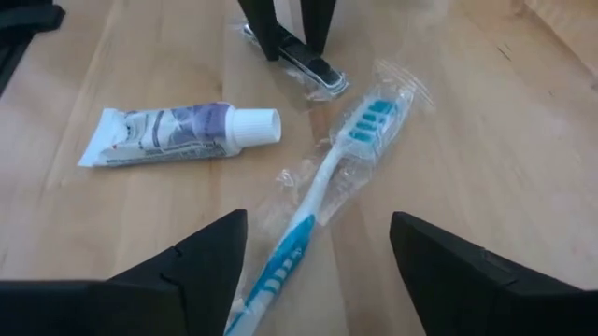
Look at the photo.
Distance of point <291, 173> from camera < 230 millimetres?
yes
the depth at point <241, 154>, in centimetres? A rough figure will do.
15
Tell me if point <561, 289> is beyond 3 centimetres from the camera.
yes
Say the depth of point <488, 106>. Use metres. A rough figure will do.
0.14
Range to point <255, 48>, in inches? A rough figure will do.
7
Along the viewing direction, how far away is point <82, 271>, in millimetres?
126
